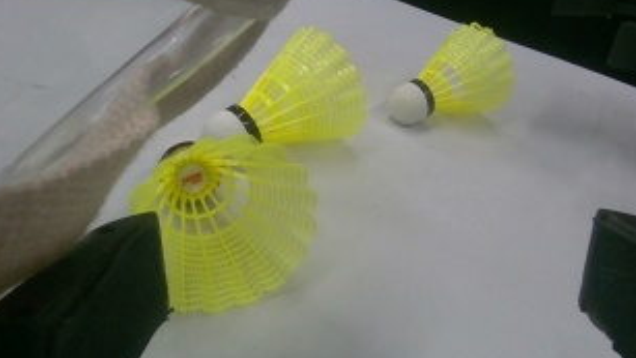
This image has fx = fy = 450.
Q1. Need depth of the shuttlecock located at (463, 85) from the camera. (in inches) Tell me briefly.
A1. The z-distance from the camera to the shuttlecock located at (463, 85) is 11.6 inches.

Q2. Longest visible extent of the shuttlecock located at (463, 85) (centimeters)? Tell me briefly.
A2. At full length, the shuttlecock located at (463, 85) measures close to 6.9 centimeters.

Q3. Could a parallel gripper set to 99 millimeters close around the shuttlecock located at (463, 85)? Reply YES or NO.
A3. YES

